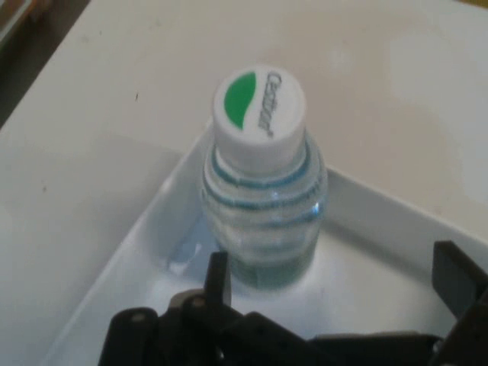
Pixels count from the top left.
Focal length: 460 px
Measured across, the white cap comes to 3 centimetres.
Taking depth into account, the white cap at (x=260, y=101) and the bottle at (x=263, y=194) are 4 centimetres apart.
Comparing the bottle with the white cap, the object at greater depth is the bottle.
